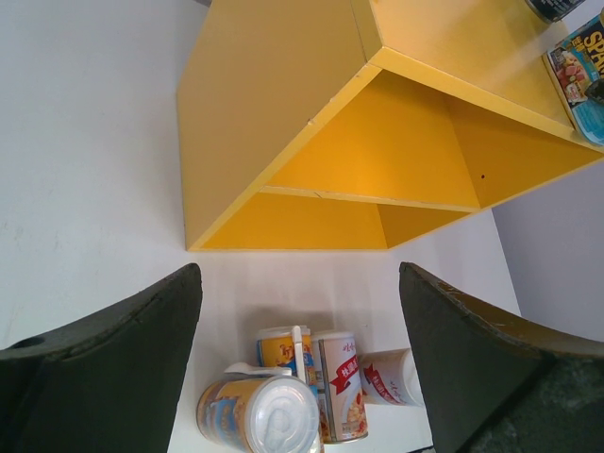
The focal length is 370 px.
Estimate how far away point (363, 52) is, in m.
0.192
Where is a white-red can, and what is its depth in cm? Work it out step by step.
Location: (334, 349)
Edges: (318, 388), (360, 384)
Apparent span = sqrt((360 - 318)**2 + (388 - 384)**2) = 42 px
Real span ~ 5.2 cm
Depth = focal length * real span / apparent span = 370 * 5.2 / 42 = 45.8 cm
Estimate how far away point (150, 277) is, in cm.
41.7
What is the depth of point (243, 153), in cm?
31.7
